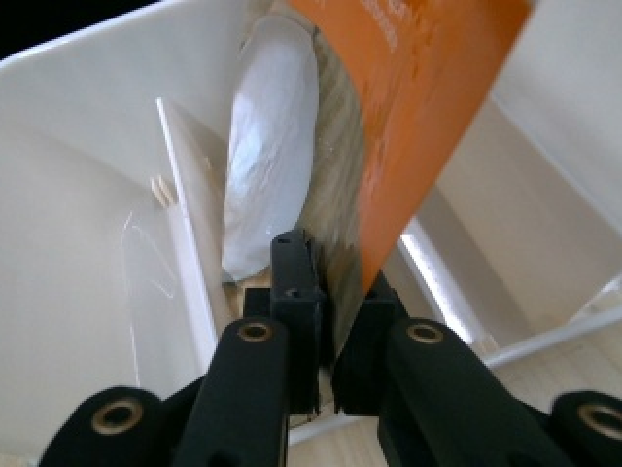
In camera coordinates, point (x=207, y=69) has a depth of 17.0 centimeters.
From the viewpoint of this photo, point (x=94, y=143) is 17.7 centimeters away.
Looking through the camera, point (x=109, y=423) is about 5.1 centimeters away.
